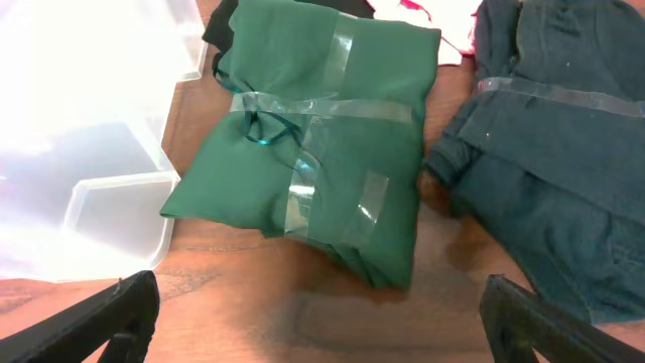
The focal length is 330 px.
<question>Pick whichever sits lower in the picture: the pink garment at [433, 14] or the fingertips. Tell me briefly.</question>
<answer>In the picture, the fingertips appear lower than the pink garment at [433, 14].</answer>
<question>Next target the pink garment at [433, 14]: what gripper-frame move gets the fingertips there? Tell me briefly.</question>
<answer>9.6 cm to the right, 8.5 cm up and 23.9 cm forward in the gripper frame.</answer>
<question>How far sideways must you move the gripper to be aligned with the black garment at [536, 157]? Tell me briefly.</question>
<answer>It comes to 11.5 cm to the right.</answer>
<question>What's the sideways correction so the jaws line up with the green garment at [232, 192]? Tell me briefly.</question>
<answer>My estimate is 4.5 cm to the left.</answer>
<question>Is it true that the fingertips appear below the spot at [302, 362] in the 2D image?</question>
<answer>No.</answer>
